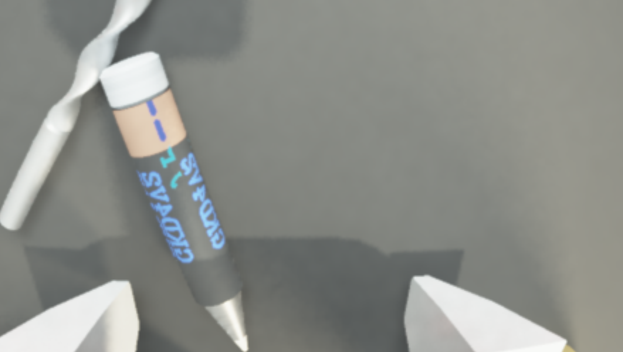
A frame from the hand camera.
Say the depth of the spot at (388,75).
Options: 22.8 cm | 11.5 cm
11.5 cm
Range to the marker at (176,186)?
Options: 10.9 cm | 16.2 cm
10.9 cm
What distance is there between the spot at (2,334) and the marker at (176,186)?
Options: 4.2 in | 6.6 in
4.2 in
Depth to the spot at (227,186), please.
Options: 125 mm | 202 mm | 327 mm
125 mm
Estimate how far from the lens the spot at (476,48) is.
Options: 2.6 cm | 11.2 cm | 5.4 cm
11.2 cm
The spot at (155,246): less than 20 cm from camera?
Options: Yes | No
Yes
